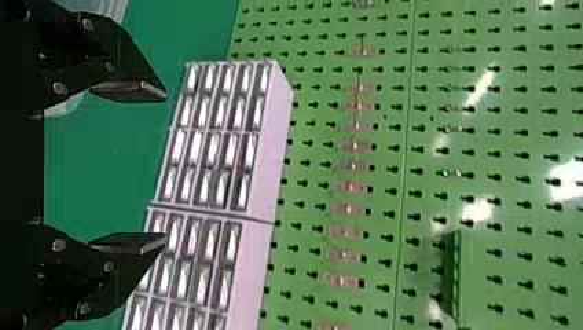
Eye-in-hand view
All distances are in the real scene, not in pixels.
Going straight from the point at (x=494, y=62) to the point at (x=263, y=208) covers 60.0 centimetres.
From the point at (x=542, y=118) to the point at (x=422, y=95) it is 23.5 centimetres.
The image puts the point at (x=322, y=79) at a depth of 75.0 centimetres.
The range from the camera to the point at (x=263, y=208) is 62.1 centimetres.
The point at (x=322, y=79) and the point at (x=370, y=175) are 27.5 centimetres apart.
The distance between the lens and the point at (x=494, y=62) is 65.1 centimetres.
Relative to the camera, the point at (x=542, y=118) sits at a depth of 59.9 centimetres.
